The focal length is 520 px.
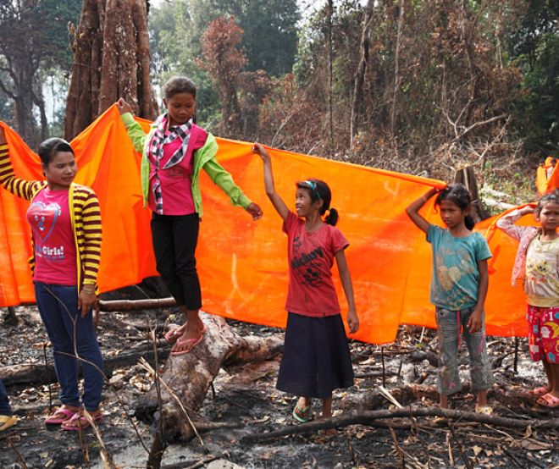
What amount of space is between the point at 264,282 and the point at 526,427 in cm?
193

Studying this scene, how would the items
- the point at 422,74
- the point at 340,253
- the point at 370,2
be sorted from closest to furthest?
the point at 340,253 < the point at 370,2 < the point at 422,74

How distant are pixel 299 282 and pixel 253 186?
958 millimetres

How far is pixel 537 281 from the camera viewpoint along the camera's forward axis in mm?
3545

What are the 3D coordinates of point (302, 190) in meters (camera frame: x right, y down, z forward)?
(0.14, -0.27, 3.22)

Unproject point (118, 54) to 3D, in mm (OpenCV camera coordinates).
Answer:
(-1747, -1949, 5641)

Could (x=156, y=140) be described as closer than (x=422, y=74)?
Yes

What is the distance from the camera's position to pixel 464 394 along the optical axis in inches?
146

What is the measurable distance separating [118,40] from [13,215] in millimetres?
2569

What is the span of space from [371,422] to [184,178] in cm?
188

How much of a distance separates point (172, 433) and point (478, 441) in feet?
5.80

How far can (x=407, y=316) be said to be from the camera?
401 centimetres

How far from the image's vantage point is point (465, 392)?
12.2 feet

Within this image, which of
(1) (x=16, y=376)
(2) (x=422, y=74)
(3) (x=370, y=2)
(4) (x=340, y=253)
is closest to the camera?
(4) (x=340, y=253)

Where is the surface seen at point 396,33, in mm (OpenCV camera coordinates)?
(4341, -7445, 19281)

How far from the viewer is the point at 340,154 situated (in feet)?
53.5

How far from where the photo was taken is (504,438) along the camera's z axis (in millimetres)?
2998

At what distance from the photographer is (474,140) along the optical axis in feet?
55.3

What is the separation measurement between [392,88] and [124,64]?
15.4 m

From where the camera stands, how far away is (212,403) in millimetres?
3715

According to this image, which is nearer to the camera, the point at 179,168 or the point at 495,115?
the point at 179,168

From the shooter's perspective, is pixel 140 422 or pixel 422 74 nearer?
pixel 140 422

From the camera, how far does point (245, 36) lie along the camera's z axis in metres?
34.5
